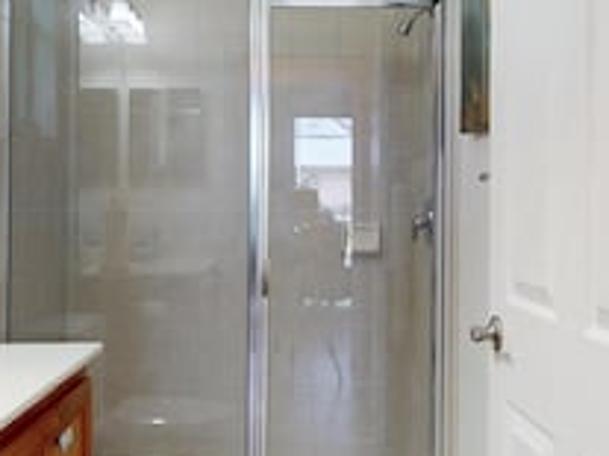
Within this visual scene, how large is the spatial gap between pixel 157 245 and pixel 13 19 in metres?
0.94

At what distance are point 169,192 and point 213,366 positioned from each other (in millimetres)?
642

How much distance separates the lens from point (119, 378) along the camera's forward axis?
352cm

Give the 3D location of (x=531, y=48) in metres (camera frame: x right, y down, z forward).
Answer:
(0.35, -0.27, 1.48)

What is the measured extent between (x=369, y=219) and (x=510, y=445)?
1.89m

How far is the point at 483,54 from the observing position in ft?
8.04

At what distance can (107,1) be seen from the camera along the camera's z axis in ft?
11.0

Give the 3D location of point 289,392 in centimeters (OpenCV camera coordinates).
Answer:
(-5, 59, 351)

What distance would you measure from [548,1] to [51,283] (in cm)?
237

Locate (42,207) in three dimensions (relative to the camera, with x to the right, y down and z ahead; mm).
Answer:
(-889, -72, 3296)

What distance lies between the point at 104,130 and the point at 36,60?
0.38 meters

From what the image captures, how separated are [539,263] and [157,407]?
2313 millimetres

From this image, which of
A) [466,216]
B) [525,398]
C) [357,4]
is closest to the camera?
[525,398]

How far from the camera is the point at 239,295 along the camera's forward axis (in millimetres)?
3493

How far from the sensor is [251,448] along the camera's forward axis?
3.39 meters

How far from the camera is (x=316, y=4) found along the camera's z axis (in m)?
3.37

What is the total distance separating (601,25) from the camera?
1.19 m

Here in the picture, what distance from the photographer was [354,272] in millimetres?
3487

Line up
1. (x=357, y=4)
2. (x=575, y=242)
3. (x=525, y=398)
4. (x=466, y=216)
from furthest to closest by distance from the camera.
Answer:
1. (x=357, y=4)
2. (x=466, y=216)
3. (x=525, y=398)
4. (x=575, y=242)

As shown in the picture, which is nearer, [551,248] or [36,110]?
[551,248]

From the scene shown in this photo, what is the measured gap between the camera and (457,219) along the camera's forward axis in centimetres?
301

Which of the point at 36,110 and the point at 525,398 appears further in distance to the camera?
the point at 36,110
